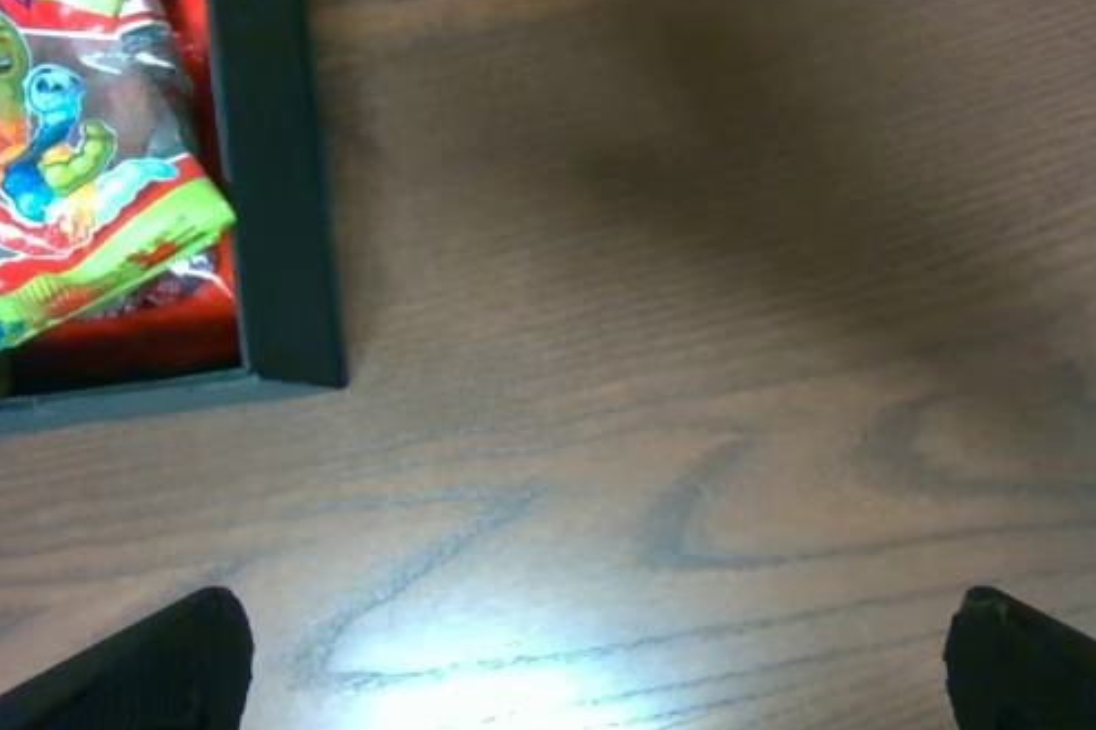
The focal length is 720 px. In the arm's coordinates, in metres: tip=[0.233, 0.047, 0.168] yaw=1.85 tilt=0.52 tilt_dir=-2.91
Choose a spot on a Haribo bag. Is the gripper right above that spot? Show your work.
Haribo bag: pixel (56, 194)
Going straight down, the gripper lands at: (584, 518)
Error right in the picture ≈ -0.141 m
Error up in the picture ≈ 0.092 m
Picture right, in the arm's axes = (cos(yaw), sin(yaw)) = (cos(1.85), sin(1.85)) = (-0.276, 0.961)
Picture up, in the arm's axes = (-sin(yaw), cos(yaw)) = (-0.961, -0.276)
Move = error right · picture right + error up · picture up = -0.141 · (-0.276, 0.961) + 0.092 · (-0.961, -0.276) = (-0.049, -0.161) m
Target = tip + move = (0.233, 0.047) + (-0.049, -0.161) = (0.184, -0.114) m
Distance to move = √((-0.049)² + (-0.161)²) = 0.168 m
Lined up (within 0.02 m)? 0.168 ≥ 0.02, so no
